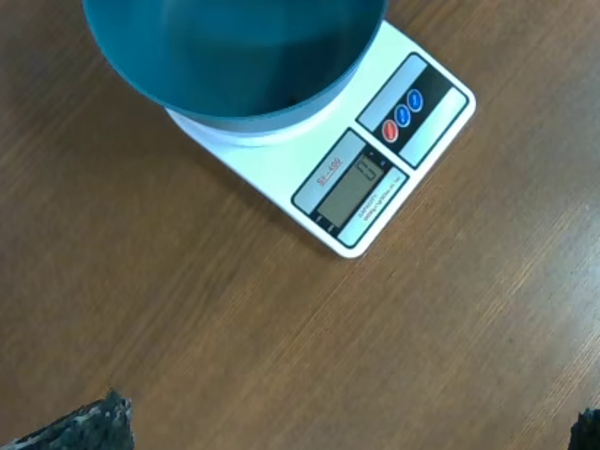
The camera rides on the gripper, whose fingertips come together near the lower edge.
1. Left or right: where is the blue button at 413,97 relative to the jaws?
Right.
2. What is the fingertip distance to the scale at 336,167?
Approx. 25.7 cm.
3. which way to nudge the arm for the red button at 391,132, left or right
Right.
